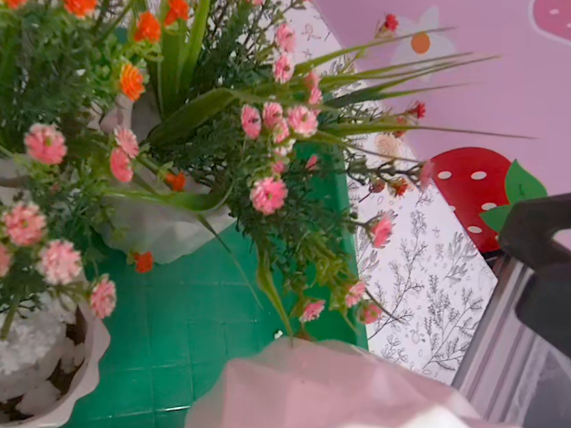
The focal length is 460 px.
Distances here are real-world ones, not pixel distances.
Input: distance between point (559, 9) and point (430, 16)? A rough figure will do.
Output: roughly 4 in
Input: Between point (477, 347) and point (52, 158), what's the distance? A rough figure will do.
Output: roughly 18 in
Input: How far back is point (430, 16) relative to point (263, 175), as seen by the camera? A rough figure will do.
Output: roughly 12 in
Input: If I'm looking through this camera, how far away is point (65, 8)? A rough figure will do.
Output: roughly 5 in
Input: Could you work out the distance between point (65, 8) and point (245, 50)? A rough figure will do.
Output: roughly 3 in
